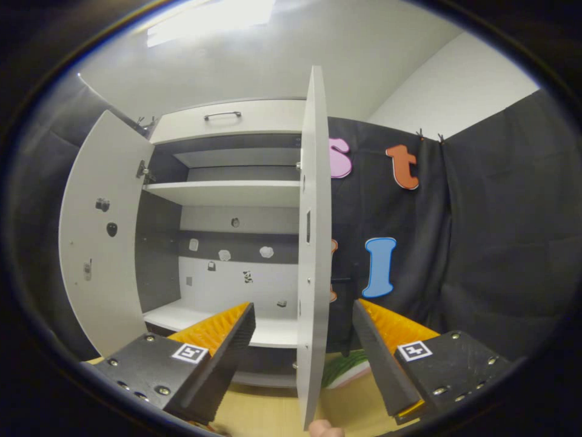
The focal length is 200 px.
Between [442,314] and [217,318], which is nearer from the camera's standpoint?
[217,318]

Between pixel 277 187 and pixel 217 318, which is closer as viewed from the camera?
pixel 217 318

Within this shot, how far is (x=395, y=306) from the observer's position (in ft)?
2.505

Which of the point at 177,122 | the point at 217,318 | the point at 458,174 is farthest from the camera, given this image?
the point at 458,174

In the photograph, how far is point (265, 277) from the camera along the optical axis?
28.26 inches

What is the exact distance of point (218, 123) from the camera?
1.509 ft

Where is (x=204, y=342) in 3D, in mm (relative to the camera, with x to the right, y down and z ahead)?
(-50, 77, 80)

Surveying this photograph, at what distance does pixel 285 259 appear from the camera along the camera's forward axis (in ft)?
2.386

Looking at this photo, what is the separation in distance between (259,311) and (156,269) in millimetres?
431

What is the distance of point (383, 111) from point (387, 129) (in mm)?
921

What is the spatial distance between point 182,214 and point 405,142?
1134 mm

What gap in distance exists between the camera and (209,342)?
0.081 metres

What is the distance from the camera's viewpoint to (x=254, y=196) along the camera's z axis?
55.9 cm

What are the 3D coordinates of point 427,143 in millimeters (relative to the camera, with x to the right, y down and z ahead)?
(718, -463, 776)

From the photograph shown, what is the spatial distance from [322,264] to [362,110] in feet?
6.812

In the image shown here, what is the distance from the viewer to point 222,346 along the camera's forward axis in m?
0.079

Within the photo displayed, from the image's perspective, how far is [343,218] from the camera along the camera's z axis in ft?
2.670
